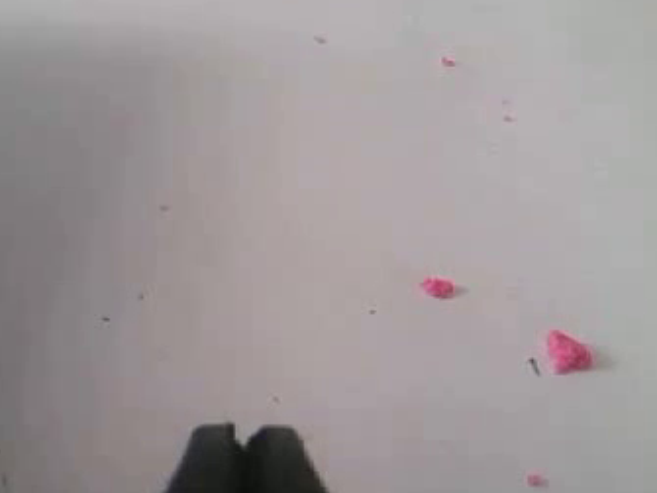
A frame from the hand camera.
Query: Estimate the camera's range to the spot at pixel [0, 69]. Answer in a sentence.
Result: From the viewpoint of this photo, the spot at pixel [0, 69] is 430 mm away.
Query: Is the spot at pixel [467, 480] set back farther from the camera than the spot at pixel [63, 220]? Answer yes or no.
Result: no
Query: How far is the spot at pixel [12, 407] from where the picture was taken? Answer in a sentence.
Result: From where the picture was taken, the spot at pixel [12, 407] is about 290 mm away.
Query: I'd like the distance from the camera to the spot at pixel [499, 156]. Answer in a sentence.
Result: In camera coordinates, the spot at pixel [499, 156] has a depth of 411 mm.
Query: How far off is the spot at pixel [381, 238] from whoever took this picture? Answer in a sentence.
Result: The depth of the spot at pixel [381, 238] is 364 mm.
